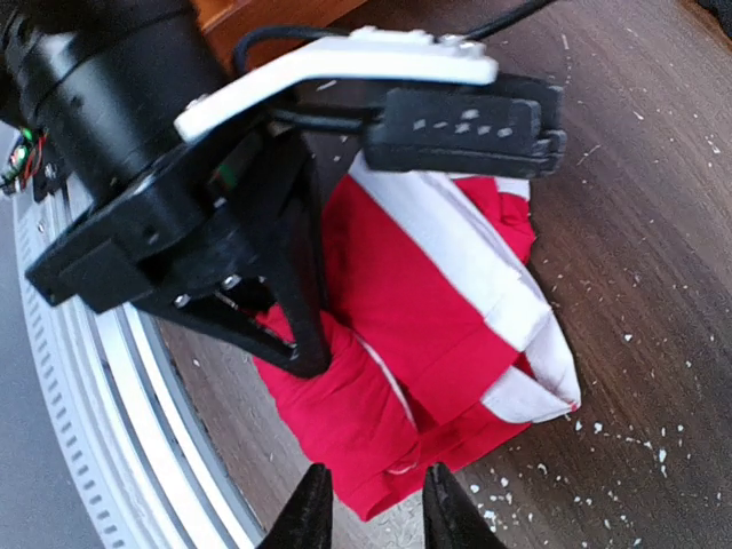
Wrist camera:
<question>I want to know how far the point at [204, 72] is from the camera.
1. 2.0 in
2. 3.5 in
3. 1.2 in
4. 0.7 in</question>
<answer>2. 3.5 in</answer>
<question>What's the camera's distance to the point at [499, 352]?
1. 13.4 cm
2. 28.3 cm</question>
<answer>1. 13.4 cm</answer>
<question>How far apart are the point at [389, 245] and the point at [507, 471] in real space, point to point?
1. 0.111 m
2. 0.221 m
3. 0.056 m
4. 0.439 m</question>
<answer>1. 0.111 m</answer>
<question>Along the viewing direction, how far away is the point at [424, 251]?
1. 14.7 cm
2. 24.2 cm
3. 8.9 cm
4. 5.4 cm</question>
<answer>1. 14.7 cm</answer>
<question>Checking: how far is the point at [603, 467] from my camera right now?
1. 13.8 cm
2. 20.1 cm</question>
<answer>1. 13.8 cm</answer>
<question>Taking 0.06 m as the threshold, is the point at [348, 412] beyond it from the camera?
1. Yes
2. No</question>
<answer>1. Yes</answer>
